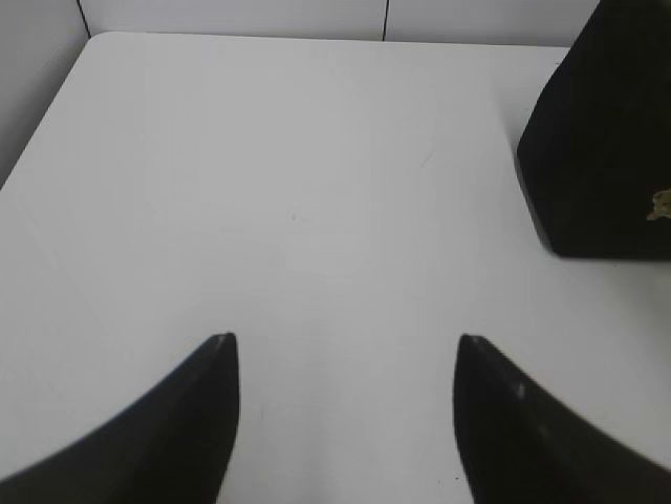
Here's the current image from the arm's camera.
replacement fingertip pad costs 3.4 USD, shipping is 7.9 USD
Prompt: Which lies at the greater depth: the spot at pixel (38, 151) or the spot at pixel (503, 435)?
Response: The spot at pixel (38, 151) is more distant.

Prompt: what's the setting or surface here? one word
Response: Table

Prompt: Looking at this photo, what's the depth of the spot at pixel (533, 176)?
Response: The camera is 47.7 cm from the spot at pixel (533, 176).

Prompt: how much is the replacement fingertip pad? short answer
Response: 3.4 USD

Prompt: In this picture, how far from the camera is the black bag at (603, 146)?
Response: I'd say 36.4 cm.

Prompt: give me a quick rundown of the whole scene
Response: A mostly bare white tabletop fills the view, with two dark, blurry gripper fingers at the bottom edge. A black object with a small tan or gold mark is partly visible at the upper right. Nothing is between the fingers.

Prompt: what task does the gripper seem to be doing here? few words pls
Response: Unclear, gripper is open and empty

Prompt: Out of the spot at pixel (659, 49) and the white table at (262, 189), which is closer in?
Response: The spot at pixel (659, 49) is closer to the camera.

